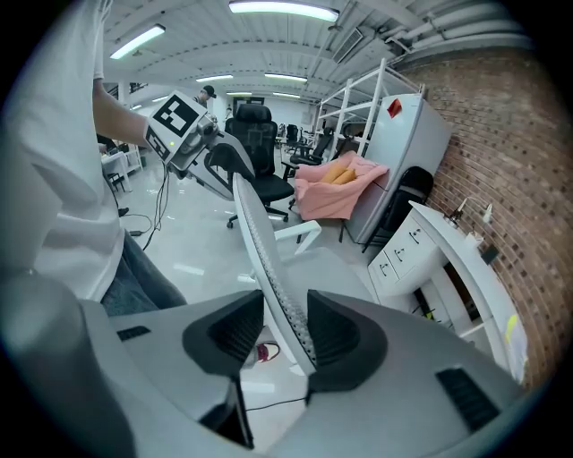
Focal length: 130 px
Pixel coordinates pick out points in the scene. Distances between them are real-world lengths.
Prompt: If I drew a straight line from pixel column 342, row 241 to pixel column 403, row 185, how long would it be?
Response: 0.8 meters.

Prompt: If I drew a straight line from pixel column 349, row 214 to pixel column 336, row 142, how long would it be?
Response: 1.6 meters.

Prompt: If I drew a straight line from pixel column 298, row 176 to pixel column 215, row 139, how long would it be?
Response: 1.3 meters.

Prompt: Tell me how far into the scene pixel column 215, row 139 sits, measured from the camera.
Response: 0.2 meters.

